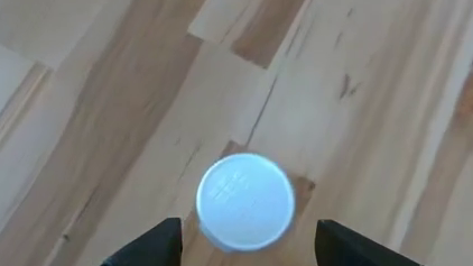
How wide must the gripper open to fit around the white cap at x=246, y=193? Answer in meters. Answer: 0.03 m
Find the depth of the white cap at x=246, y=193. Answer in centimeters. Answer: 10 cm
